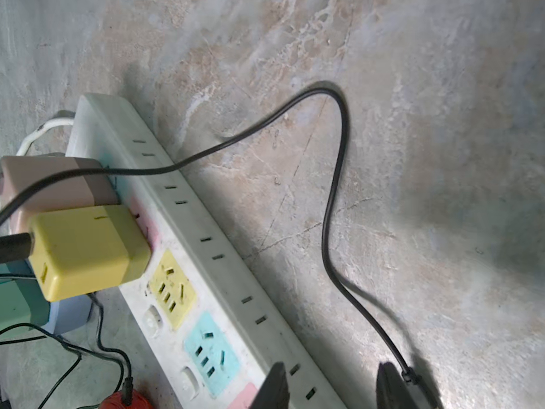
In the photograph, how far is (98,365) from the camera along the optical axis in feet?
1.05

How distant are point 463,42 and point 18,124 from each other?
0.47 metres

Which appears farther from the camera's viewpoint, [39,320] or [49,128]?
[49,128]

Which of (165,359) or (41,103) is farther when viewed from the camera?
(41,103)

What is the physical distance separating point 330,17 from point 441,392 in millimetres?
166

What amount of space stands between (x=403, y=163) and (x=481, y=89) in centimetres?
3.8

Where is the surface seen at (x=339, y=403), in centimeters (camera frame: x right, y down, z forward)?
(3.5, 9.5, 15.0)

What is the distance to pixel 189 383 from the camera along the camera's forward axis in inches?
7.05

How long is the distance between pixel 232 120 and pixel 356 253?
0.10 meters

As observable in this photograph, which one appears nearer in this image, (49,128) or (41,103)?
(49,128)

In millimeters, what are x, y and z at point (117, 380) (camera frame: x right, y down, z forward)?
(-134, 146, 298)

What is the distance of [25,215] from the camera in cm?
18.3

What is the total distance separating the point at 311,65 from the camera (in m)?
0.15

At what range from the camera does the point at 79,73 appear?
303 millimetres

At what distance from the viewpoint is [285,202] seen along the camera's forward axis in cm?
16.6

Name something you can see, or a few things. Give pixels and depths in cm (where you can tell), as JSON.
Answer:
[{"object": "loose black cable plug", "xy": [424, 396]}, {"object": "power strip", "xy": [215, 268], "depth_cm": 17.3}]

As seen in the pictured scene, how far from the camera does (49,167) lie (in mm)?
206

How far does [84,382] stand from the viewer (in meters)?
0.35
